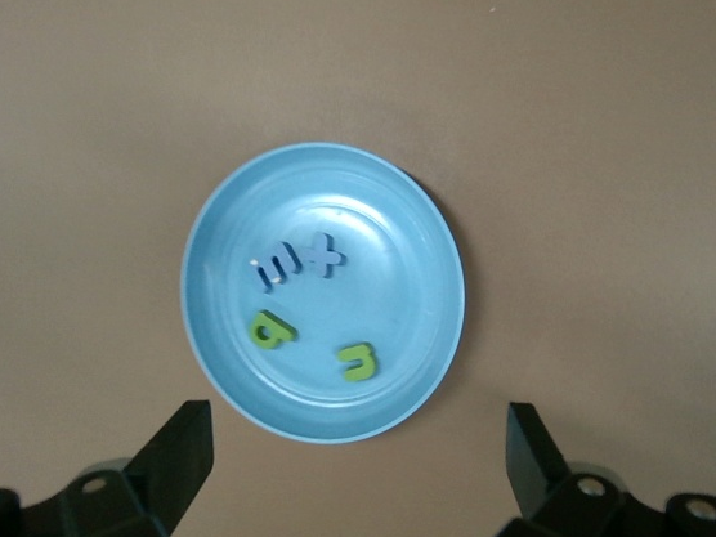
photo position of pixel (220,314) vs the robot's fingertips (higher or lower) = higher
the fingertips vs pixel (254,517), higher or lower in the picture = higher
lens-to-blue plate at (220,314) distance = 0.360 meters
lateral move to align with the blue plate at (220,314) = left by 0.113 meters
